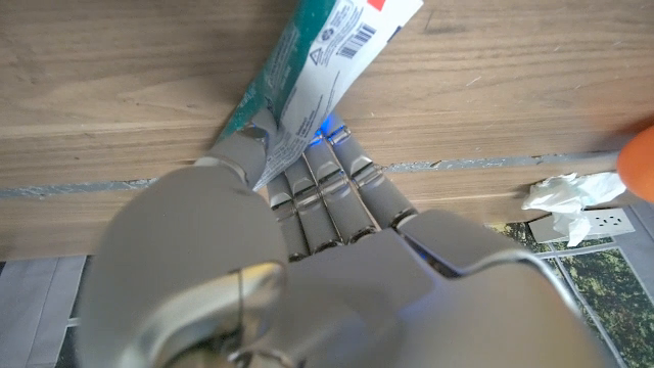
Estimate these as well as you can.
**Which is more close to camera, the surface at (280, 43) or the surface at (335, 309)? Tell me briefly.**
The surface at (335, 309), I think.

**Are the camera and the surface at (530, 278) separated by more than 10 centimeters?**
nope

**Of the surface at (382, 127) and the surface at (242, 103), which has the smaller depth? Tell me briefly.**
The surface at (242, 103) is closer.

